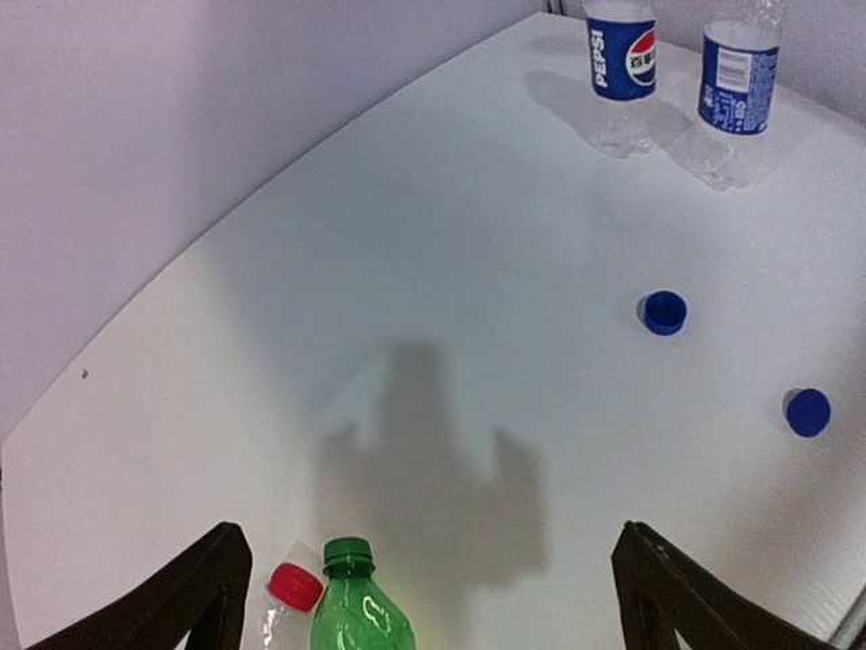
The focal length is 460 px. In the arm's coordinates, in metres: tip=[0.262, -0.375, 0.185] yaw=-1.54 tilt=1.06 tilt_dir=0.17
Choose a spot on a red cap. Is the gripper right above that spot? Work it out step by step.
Red cap: at (295, 588)
Going straight down, the gripper lands at: (506, 581)
Gap right in the picture ≈ -0.119 m
Gap up in the picture ≈ -0.007 m
Picture right, in the arm's axes = (cos(yaw), sin(yaw)) = (cos(-1.54), sin(-1.54)) = (0.031, -1.000)
Picture up, in the arm's axes = (-sin(yaw), cos(yaw)) = (1.000, 0.031)
Move = gap right * picture right + gap up * picture up = -0.119 * (0.031, -1.000) + (-0.007) * (1.000, 0.031) = (-0.011, 0.119) m
New position = tip + move = (0.262, -0.375) + (-0.011, 0.119) = (0.251, -0.256) m
Distance to move = sqrt((-0.011)^2 + 0.119^2) = 0.120 m
Lined up (within 0.02 m)? 0.120 >= 0.02, so no
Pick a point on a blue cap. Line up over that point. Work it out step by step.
Blue cap: at (666, 310)
Going straight down, the gripper lands at: (506, 581)
Gap right in the picture ≈ 0.127 m
Gap up in the picture ≈ 0.161 m
Picture right, in the arm's axes = (cos(yaw), sin(yaw)) = (cos(-1.54), sin(-1.54)) = (0.031, -1.000)
Picture up, in the arm's axes = (-sin(yaw), cos(yaw)) = (1.000, 0.031)
Move = gap right * picture right + gap up * picture up = 0.127 * (0.031, -1.000) + 0.161 * (1.000, 0.031) = (0.165, -0.122) m
New position = tip + move = (0.262, -0.375) + (0.165, -0.122) = (0.427, -0.497) m
Distance to move = sqrt(0.165^2 + (-0.122)^2) = 0.205 m
Already lined up (within 0.02 m)? 0.205 >= 0.02, so no
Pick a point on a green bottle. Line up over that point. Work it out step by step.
Green bottle: at (356, 616)
Going straight down, the gripper lands at: (506, 581)
Gap right in the picture ≈ -0.079 m
Gap up in the picture ≈ -0.022 m
Picture right, in the arm's axes = (cos(yaw), sin(yaw)) = (cos(-1.54), sin(-1.54)) = (0.031, -1.000)
Picture up, in the arm's axes = (-sin(yaw), cos(yaw)) = (1.000, 0.031)
Move = gap right * picture right + gap up * picture up = -0.079 * (0.031, -1.000) + (-0.022) * (1.000, 0.031) = (-0.024, 0.078) m
New position = tip + move = (0.262, -0.375) + (-0.024, 0.078) = (0.238, -0.297) m
Distance to move = sqrt((-0.024)^2 + 0.078^2) = 0.082 m
Already lined up (within 0.02 m)? 0.082 >= 0.02, so no
